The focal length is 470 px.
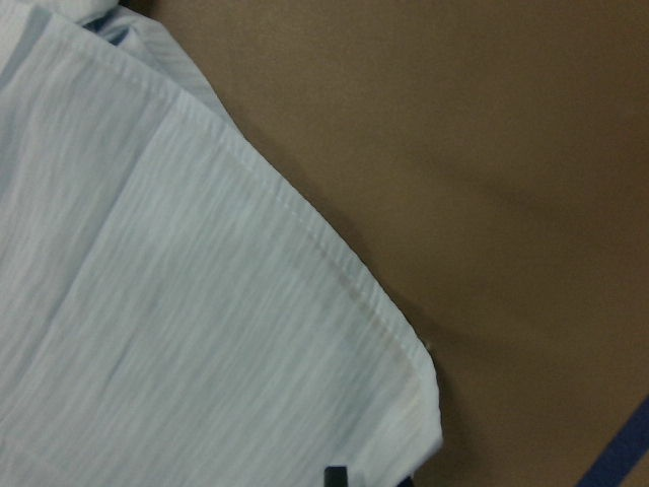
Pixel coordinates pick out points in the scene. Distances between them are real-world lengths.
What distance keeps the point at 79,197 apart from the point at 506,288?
16.0 centimetres

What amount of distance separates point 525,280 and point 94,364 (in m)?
0.16

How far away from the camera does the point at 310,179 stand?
0.550 feet

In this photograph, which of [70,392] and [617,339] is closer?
[617,339]

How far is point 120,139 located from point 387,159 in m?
0.10

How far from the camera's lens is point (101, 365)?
182 mm

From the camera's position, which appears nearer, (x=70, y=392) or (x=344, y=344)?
(x=344, y=344)

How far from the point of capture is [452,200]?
0.518ft

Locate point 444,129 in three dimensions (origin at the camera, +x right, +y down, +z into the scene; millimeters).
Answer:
(40, -38, 158)

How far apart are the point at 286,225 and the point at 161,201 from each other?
49 millimetres

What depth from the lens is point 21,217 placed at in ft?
0.60

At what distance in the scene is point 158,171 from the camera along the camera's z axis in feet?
0.58

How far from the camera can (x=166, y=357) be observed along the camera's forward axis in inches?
6.98

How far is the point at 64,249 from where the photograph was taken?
0.18 m

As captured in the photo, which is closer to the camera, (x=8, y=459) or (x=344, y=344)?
(x=344, y=344)

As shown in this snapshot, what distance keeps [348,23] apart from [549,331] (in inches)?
4.88

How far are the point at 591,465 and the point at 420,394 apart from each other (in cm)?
5.9

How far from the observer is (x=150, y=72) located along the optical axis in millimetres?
174

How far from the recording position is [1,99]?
176mm

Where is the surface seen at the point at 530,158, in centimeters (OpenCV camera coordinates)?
(6.7, -2.7, 15.3)

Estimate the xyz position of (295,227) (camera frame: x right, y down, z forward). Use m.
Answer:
(-0.011, -0.005, 0.167)
